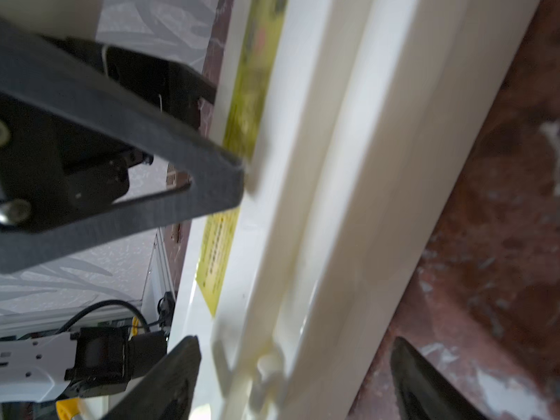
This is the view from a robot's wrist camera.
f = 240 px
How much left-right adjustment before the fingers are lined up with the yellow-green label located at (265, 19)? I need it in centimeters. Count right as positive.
-1.1
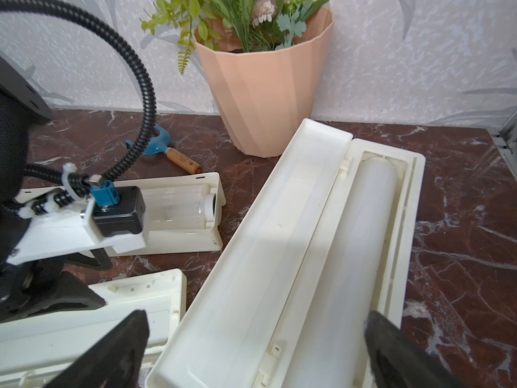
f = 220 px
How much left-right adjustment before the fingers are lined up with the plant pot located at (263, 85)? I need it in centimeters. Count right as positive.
+1.1
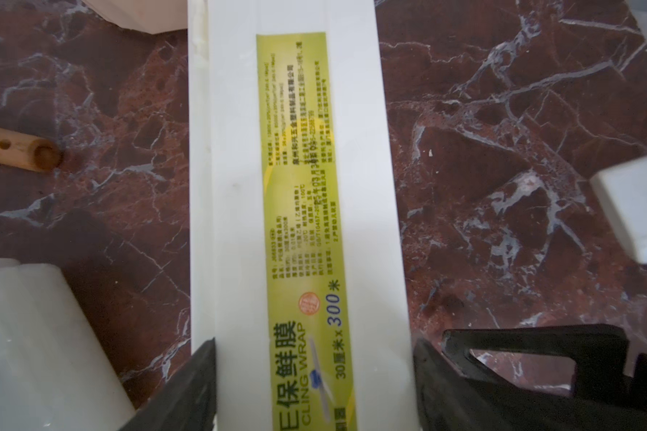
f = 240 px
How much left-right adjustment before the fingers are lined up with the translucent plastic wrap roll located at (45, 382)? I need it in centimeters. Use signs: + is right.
-13.0
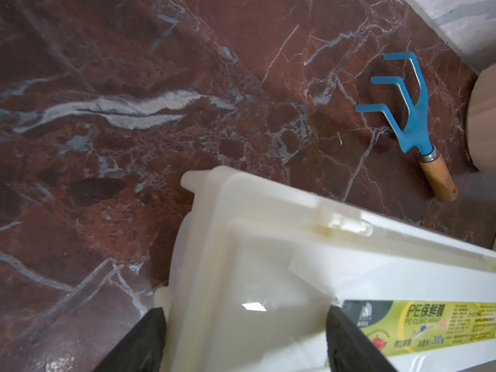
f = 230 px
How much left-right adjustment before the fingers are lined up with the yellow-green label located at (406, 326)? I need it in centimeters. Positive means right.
+9.1
